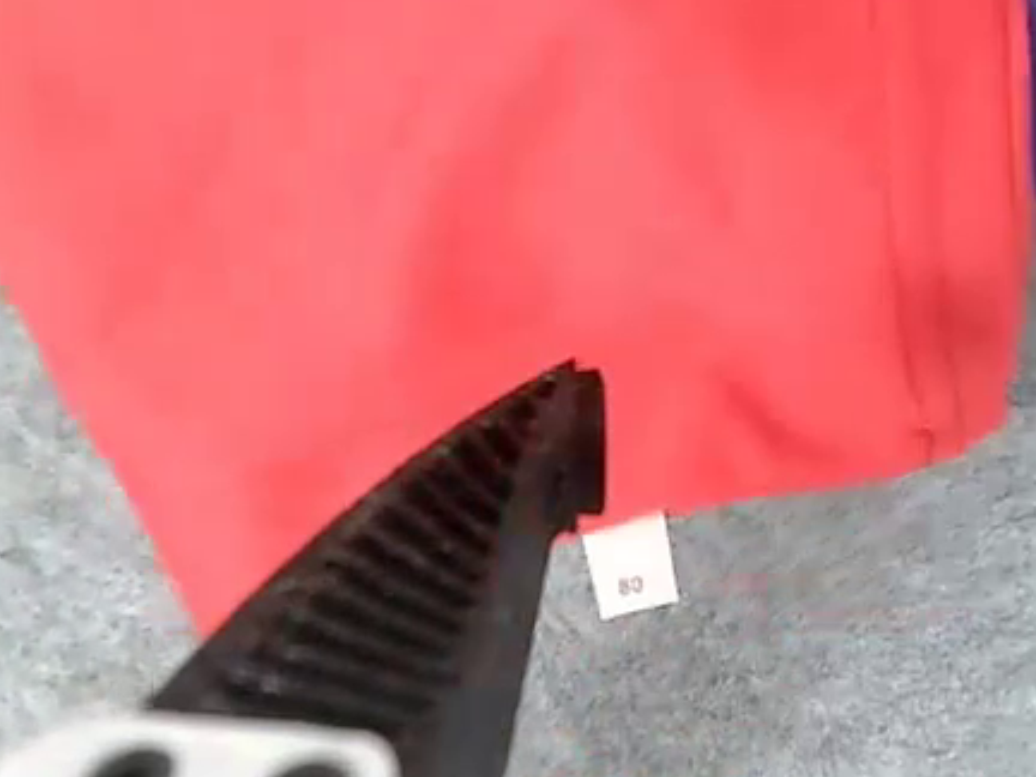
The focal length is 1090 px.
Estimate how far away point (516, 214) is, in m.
0.18
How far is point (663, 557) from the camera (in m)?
0.25
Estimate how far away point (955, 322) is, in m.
0.18
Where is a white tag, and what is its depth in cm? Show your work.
Pixel: (629, 555)
Endpoints: (590, 576), (670, 557)
Span in pixels = sqrt((670 - 590)**2 + (576 - 557)**2) = 82 px
Actual span ~ 1.9 cm
Depth = focal length * actual span / span in pixels = 1090 * 1.9 / 82 = 25.3 cm
